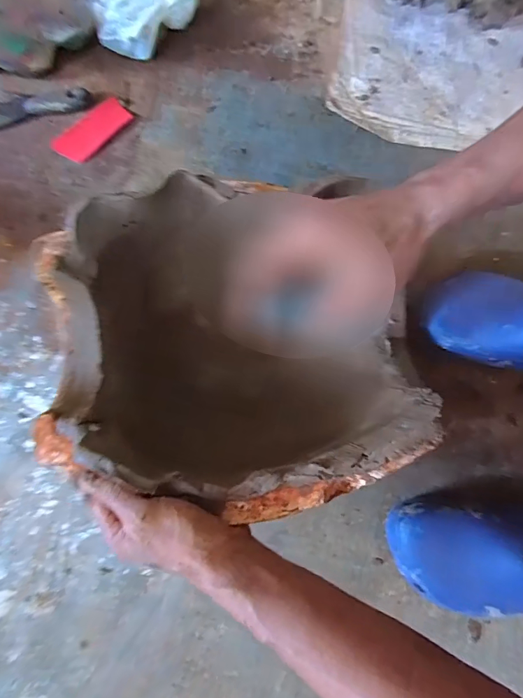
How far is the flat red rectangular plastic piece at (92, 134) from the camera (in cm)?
56.1
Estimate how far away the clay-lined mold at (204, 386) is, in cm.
37.9
